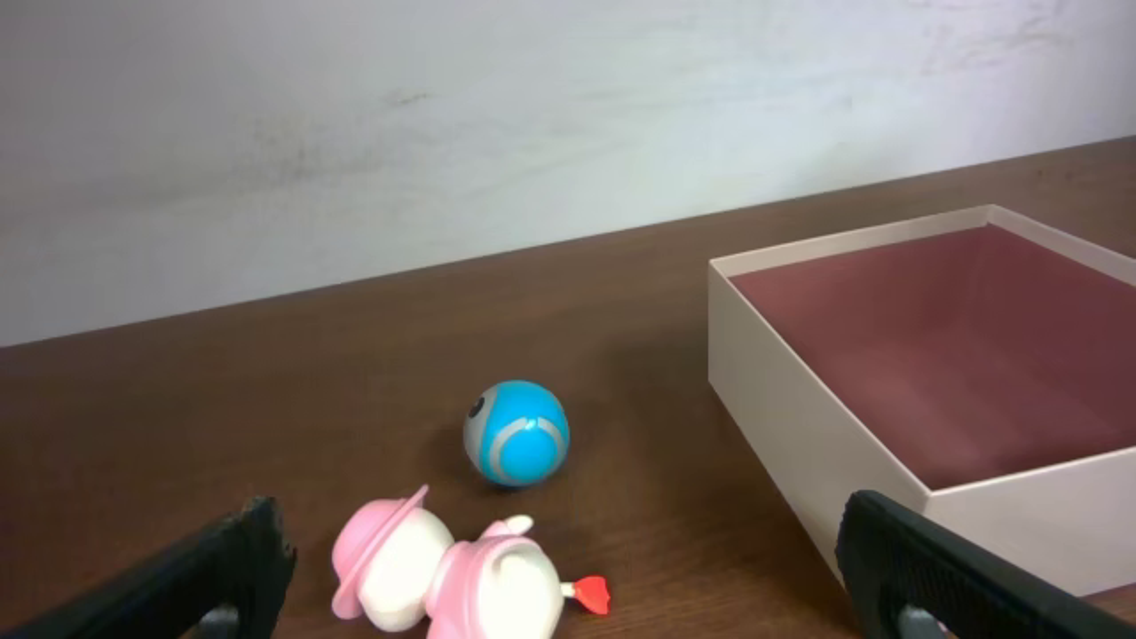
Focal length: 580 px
Measure the width of the blue ball at pixel (x=519, y=437) from the image. Give it in inches. Digits only.
=> 2.2
please estimate depth for the blue ball at pixel (x=519, y=437)
Give it in inches. Digits only.
=> 11.9
